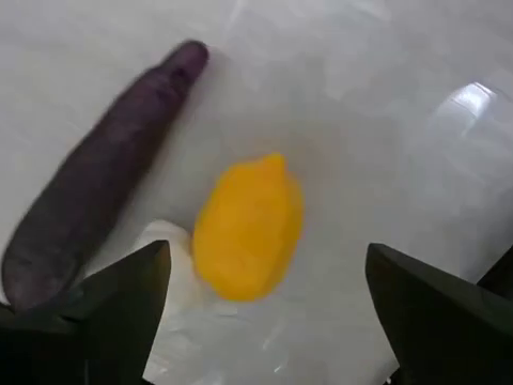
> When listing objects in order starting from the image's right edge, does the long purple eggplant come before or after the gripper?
after
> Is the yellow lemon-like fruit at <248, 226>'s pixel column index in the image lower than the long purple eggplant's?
no
